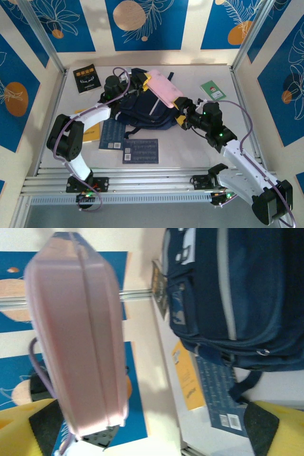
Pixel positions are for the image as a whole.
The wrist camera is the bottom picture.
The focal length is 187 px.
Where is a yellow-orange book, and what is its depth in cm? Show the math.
Position in the image: (187, 375)
Endpoints: (176, 342), (197, 407)
Apparent span = √((197 - 176)² + (407 - 342)²) = 68 px
Physical span ≈ 21.3 cm
Depth = focal length × physical span / apparent span = 187 × 21.3 / 68 = 58.6 cm
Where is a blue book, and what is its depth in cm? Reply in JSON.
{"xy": [223, 406], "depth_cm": 41.7}
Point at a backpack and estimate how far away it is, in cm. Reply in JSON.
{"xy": [237, 294], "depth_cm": 21.8}
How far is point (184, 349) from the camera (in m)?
0.571
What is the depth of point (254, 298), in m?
0.204
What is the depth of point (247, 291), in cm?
20.8
